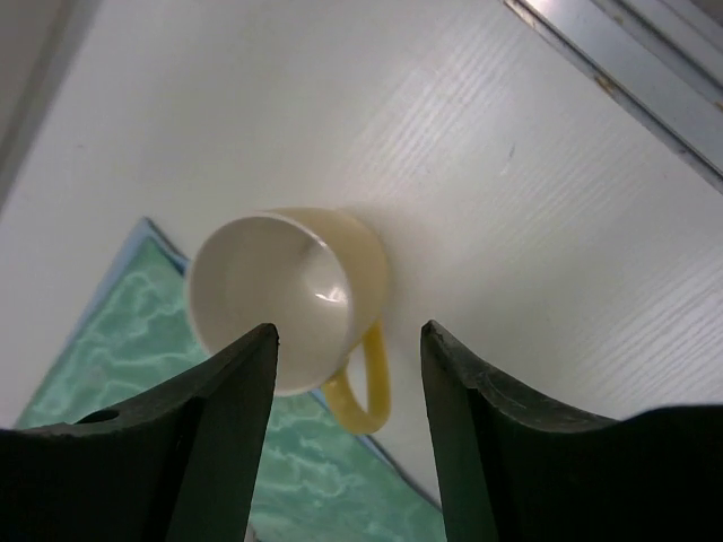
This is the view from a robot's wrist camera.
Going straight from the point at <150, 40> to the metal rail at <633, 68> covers 28.9 cm.
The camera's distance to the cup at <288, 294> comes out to 26.9 cm.
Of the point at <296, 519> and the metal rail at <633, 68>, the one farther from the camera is the point at <296, 519>.
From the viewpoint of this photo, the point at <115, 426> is 6.6 cm away.
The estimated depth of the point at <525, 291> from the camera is 25.6 cm.
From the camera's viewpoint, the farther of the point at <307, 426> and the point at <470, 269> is the point at <307, 426>.
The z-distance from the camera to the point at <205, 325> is 20.1 cm.
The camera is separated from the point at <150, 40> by 29.0 cm.
